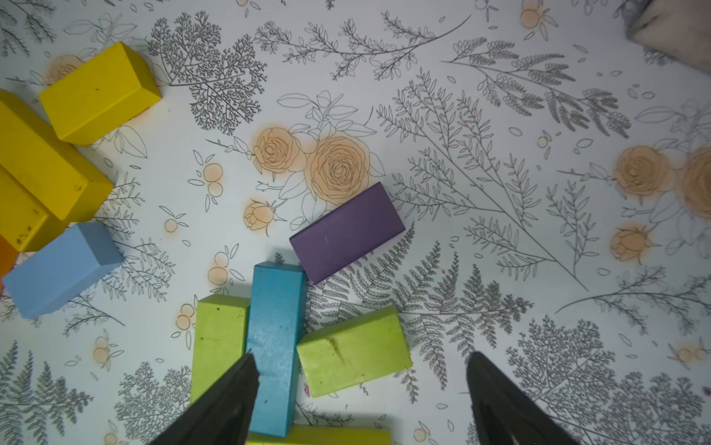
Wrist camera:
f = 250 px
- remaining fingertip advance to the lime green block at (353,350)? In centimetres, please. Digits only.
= 3.3
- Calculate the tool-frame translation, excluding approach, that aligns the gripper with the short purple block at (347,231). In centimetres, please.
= left: 0.8, up: 2.2
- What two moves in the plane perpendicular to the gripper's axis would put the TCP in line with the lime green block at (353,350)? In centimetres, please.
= left: 0.4, down: 3.4
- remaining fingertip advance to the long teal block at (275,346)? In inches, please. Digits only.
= 1.5
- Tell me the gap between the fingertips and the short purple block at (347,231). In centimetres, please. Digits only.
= 6.5
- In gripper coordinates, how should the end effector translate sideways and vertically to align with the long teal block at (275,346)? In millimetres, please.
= left: 50, down: 37
